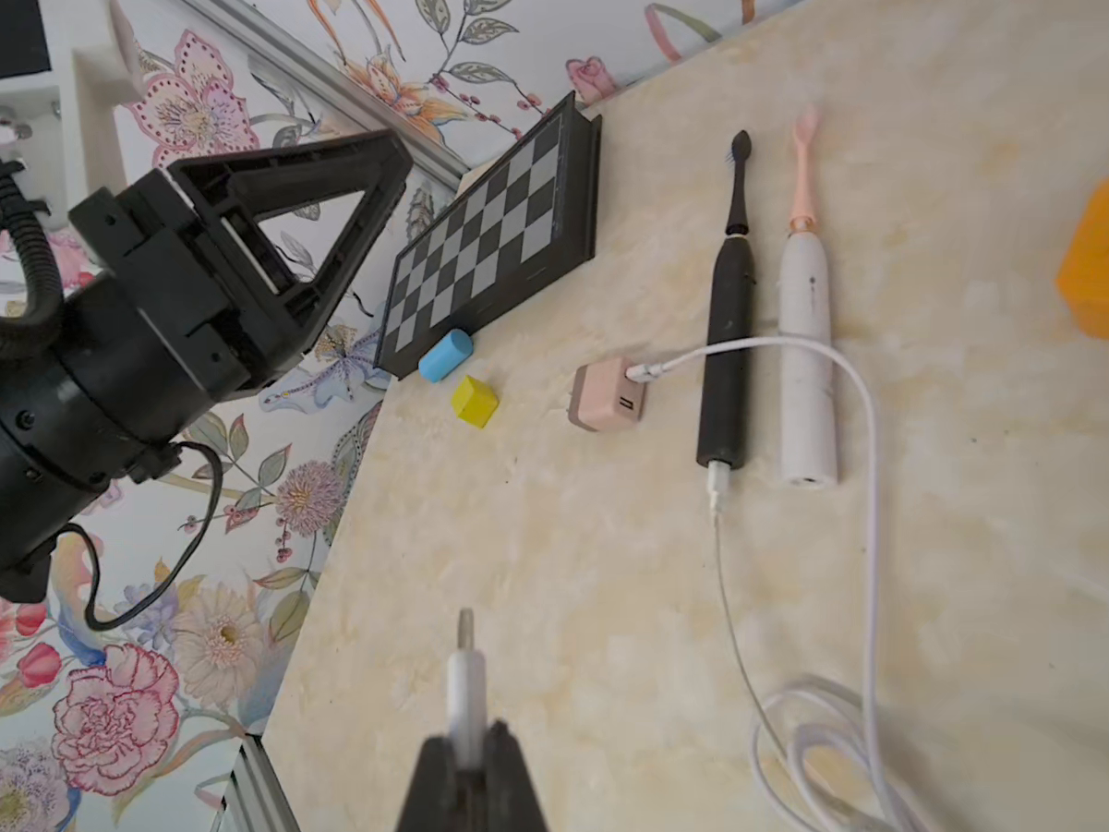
Q1. Tell me the width of the pink wall adapter in the real world. (Unit: m) Number only.
A1. 0.049

